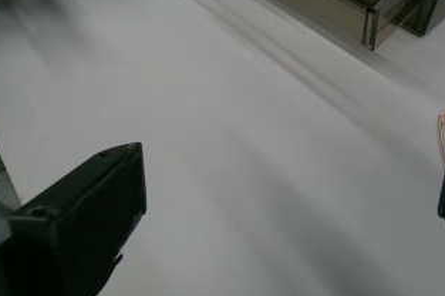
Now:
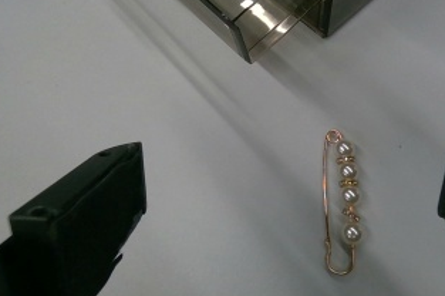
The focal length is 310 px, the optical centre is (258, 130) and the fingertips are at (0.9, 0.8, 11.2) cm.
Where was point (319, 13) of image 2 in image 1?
[418, 13]
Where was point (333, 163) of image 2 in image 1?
out of view
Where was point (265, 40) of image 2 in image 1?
[385, 29]
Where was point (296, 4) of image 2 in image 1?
[405, 3]
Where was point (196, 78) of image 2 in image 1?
[304, 75]
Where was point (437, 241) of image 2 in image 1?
out of view
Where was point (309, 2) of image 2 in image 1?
[414, 2]
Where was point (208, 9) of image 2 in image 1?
[343, 0]
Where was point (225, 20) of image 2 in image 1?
[363, 6]
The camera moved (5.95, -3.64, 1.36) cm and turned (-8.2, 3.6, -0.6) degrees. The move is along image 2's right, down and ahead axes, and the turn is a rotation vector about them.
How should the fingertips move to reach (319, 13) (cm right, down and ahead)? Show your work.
In image 1: (418, 13)
Lens distortion: small
Without the rotation = (418, 13) rotated by (8.2, -3.6, 0.6) degrees = (405, -35)
Shift in x = 405 - 319 = 86 px
Pixels from centre = 405 - 258 = 147 px
Depth = (focal length * move right - pixels from centre * move ahead) / shift = (310 * 5.95 - 147 * 1.36) / 86 = (1844.5 - 199.92) / 86 = 1644.58 / 86 = 19.1 cm
Right of the camera = (x - centre x) * depth / focal length = (319 - 258) * 19.1 / 310 = 3.8 cm
Down from the camera = (y - centre y) * depth / focal length = (13 - 130) * 19.1 / 310 = -7.2 cm
From the fingertips = (right, down, depth) - fingertips = (3.8, -7.2, 19.1) - (0.9, 0.8, 11.2) = (2.9, -8.0, 7.9) cm
Between the fingers? no
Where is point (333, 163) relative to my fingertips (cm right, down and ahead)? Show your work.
In image 1: out of view, so can't triangulate
Depth by eye ~ 17.2 cm
Right of the camera = (x - centre x) * depth / focal length = (333 - 258) * 17.2 / 310 = 4.2 cm
Down from the camera = (y - centre y) * depth / focal length = (163 - 130) * 17.2 / 310 = 1.8 cm
From the fingertips = (right, down, depth) - fingertips = (4.2, 1.8, 17.2) - (0.9, 0.8, 11.2) = (3.3, 1.0, 6.0) cm
Between the fingers? no
